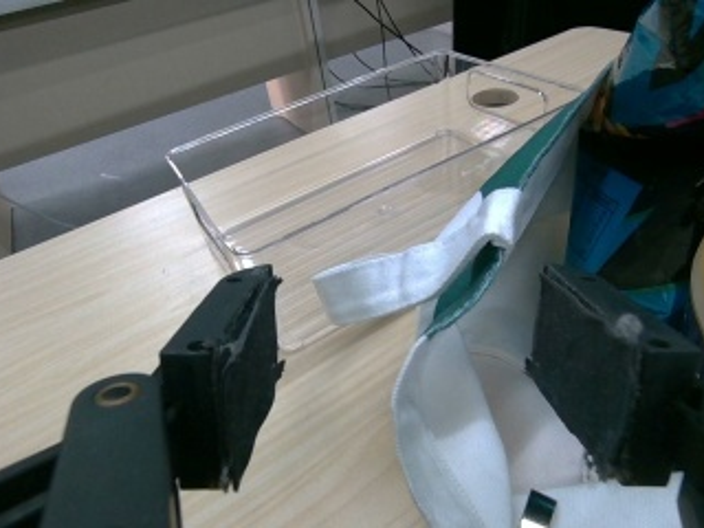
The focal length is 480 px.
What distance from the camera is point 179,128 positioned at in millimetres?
2241

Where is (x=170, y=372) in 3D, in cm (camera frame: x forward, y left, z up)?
(7.0, 2.6, -1.6)

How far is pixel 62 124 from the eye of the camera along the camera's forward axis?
1.370m

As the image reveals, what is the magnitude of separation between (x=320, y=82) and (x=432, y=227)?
1.470m

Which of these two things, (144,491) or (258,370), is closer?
(144,491)

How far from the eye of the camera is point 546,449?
20.6cm

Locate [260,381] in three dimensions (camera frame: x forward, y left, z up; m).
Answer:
(0.088, 0.017, -0.022)

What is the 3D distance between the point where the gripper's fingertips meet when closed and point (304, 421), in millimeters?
168

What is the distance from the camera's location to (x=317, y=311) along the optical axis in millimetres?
312

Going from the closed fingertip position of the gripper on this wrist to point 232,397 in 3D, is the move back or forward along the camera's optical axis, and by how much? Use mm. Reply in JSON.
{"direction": "back", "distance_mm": 40}

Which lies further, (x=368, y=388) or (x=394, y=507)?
(x=368, y=388)

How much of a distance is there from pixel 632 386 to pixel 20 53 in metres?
1.570

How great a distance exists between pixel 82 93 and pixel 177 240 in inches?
47.98

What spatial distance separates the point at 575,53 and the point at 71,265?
0.595 m

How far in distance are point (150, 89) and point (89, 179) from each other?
0.735 metres

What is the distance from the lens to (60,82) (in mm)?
1315

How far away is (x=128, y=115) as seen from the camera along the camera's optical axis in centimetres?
144.6

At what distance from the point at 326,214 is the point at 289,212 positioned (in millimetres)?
33

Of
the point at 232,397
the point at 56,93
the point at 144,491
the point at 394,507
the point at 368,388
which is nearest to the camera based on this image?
the point at 144,491

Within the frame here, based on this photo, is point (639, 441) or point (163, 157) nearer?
point (639, 441)

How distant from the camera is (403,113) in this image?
521 mm

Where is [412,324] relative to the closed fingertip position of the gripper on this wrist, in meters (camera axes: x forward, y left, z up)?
(0.184, -0.024, -0.030)

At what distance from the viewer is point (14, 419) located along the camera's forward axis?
0.287 m

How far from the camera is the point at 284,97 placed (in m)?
2.050

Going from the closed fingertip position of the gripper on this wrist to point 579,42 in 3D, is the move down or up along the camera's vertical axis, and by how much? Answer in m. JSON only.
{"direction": "up", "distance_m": 0.293}

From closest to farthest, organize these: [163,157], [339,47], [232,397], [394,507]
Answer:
[232,397] < [394,507] < [339,47] < [163,157]

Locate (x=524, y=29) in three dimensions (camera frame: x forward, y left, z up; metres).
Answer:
(1.309, -0.482, 0.654)
